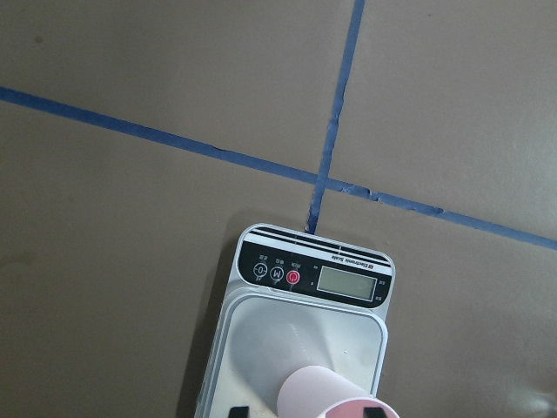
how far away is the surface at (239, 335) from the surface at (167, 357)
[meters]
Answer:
roughly 0.069 m
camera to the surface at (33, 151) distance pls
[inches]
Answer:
The camera is 12.2 in from the surface at (33, 151).
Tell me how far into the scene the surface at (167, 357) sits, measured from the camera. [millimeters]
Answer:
I'd say 339 mm.
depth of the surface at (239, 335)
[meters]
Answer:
Roughly 0.322 m from the viewpoint.
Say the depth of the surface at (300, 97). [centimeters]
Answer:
About 36.5 cm from the camera.
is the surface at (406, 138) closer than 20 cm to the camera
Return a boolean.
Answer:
false
